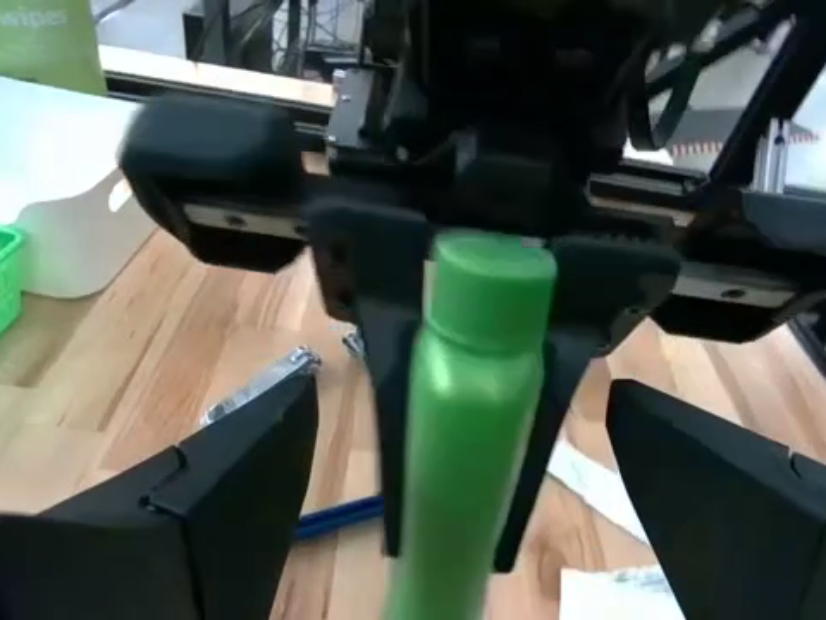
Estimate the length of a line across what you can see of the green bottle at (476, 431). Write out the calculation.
Real span ~ 2.3 cm
Opposite edges: (407, 423), (527, 437)
Span in the image = sqrt((527 - 407)**2 + (437 - 423)**2) = 121 px
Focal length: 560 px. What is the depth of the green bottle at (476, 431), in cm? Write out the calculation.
Distance = focal length * real span / span in the image = 560 * 2.3 / 121 = 10.6 cm
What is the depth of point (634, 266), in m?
0.13
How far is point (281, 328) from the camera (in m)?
0.38
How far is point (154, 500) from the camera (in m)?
0.06
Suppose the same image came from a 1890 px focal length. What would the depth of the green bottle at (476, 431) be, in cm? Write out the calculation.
Distance = focal length * real span / span in the image = 1890 * 2.3 / 121 = 35.9 cm
